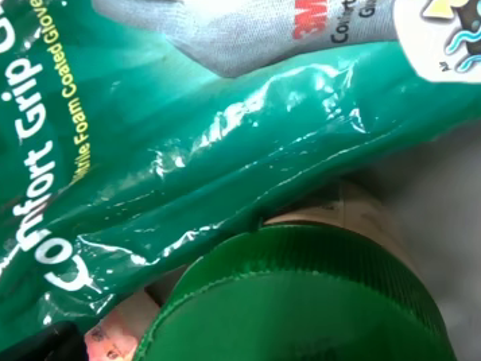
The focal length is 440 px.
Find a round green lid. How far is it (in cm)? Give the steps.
Position in the image: (297, 345)
Edges: (151, 328), (443, 328)
Apparent size = 443 - 151 = 292 px
Real size ≈ 5.3 cm
Distance = focal length · real size / apparent size = 440 · 5.3 / 292 = 8.0 cm
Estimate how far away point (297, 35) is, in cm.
10.3
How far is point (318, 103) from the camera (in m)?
0.10
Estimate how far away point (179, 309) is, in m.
0.08
